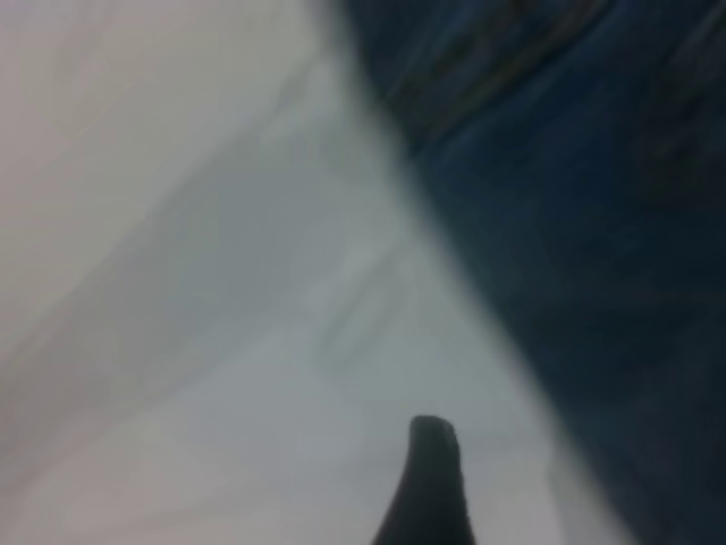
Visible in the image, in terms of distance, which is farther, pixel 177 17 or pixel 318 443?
pixel 177 17

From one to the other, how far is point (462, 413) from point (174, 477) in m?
0.140

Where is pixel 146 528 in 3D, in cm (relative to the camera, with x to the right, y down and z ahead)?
(-9.7, 11.5, 32.0)

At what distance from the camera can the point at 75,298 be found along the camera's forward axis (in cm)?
37.7

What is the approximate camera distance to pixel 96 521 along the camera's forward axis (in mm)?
334

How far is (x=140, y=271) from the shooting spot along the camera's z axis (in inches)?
14.24

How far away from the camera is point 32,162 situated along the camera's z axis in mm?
418

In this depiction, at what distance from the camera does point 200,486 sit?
1.011 ft

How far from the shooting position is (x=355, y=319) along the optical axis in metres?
0.293

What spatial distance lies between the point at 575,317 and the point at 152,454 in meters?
0.202

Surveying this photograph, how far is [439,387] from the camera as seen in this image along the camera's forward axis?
0.271m

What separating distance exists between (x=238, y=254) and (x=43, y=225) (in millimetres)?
142

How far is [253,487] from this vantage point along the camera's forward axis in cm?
29.4

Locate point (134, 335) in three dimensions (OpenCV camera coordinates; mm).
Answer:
(-113, 29, 353)

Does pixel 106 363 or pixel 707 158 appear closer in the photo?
pixel 707 158

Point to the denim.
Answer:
(590,227)

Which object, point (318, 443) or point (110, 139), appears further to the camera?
point (110, 139)

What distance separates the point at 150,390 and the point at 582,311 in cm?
20.6
